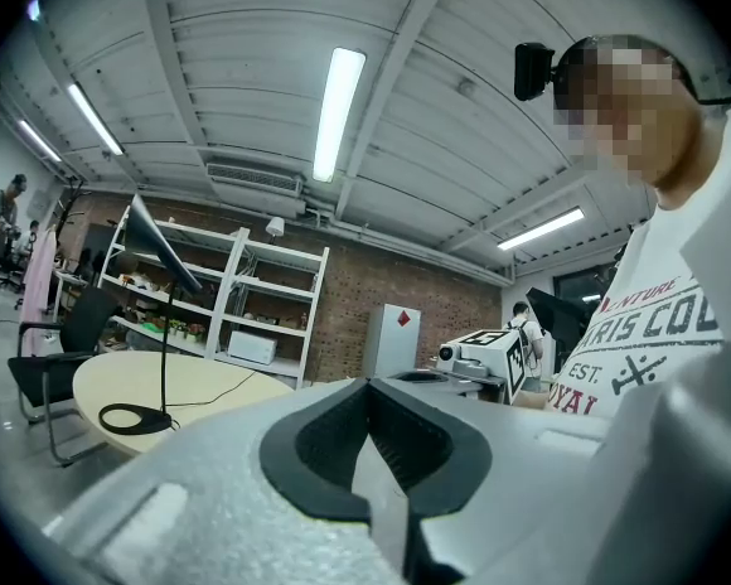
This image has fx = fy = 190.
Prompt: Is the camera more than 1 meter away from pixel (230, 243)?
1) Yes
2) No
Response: 1

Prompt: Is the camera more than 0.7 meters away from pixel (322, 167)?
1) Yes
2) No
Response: 1

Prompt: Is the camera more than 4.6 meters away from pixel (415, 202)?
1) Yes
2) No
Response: 2

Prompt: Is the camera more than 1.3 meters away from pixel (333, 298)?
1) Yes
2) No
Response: 1

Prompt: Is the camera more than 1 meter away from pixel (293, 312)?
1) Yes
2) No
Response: 1

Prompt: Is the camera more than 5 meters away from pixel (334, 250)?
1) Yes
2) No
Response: 2

